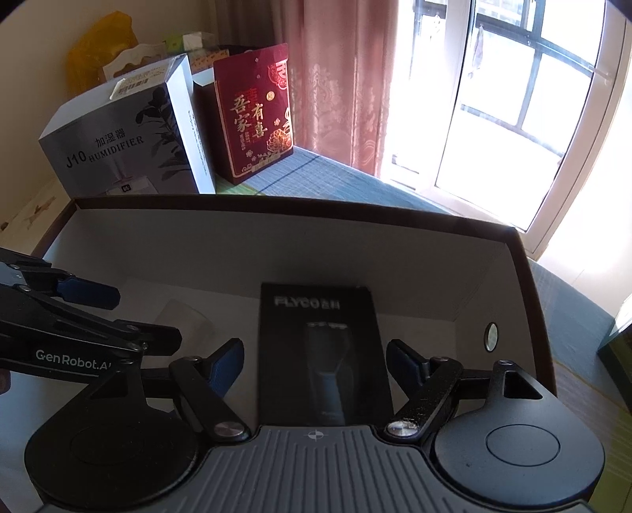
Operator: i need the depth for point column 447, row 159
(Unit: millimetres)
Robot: Approximately 1258 millimetres.
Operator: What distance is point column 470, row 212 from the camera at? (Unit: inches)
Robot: Approximately 54 inches.
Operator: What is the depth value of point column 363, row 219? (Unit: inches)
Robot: Approximately 6 inches.
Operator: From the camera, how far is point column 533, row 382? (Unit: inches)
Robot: Approximately 3 inches.
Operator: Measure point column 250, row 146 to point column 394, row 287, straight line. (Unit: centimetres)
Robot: Approximately 25 centimetres.
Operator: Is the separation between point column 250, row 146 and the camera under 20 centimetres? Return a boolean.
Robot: False
